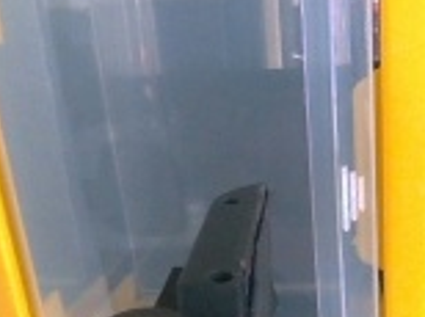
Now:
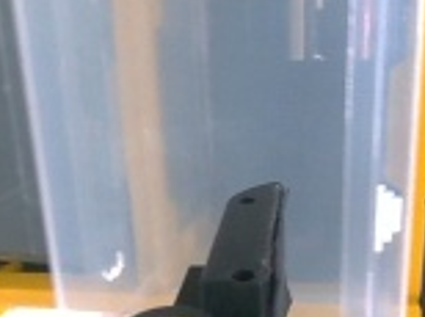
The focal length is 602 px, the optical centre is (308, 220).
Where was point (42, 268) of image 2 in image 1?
out of view
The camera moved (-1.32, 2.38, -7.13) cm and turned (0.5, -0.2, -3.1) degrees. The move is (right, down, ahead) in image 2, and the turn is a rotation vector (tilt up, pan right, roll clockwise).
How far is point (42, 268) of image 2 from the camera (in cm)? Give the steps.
Match in image 1: out of view, so can't triangulate
Depth ≈ 22.9 cm
